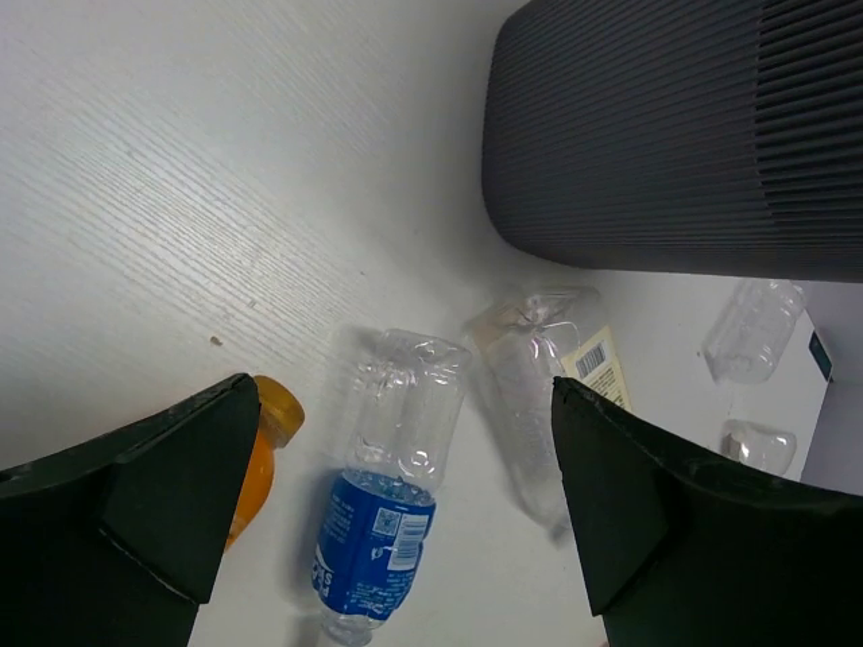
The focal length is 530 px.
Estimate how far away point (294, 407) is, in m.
0.286
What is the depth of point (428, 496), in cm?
32.1
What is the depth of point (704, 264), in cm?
33.7
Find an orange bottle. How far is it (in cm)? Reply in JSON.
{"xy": [283, 417], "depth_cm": 28.0}
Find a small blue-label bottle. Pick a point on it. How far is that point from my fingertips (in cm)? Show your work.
Where the fingertips would meet: at (402, 388), depth ≈ 14.9 cm
Small blue-label bottle: at (379, 518), depth ≈ 29.7 cm
Ahead = object depth - fingertip depth = 29.7 - 14.9 = 14.8 cm
Right of the fingertips ≈ -1.8 cm
Down from the fingertips ≈ 9.0 cm
Distance = √(ahead² + right² + down²) = √(14.8² + (-1.8)² + 9.0²) = 17.4 cm
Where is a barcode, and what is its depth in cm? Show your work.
Location: (411, 531)
Edge pixels: (400, 570), (416, 515)
Span in the image = √((416 - 400)² + (570 - 515)²) = 57 px
Real span ≈ 3.2 cm
Depth = focal length × real span / span in the image = 530 × 3.2 / 57 = 29.8 cm
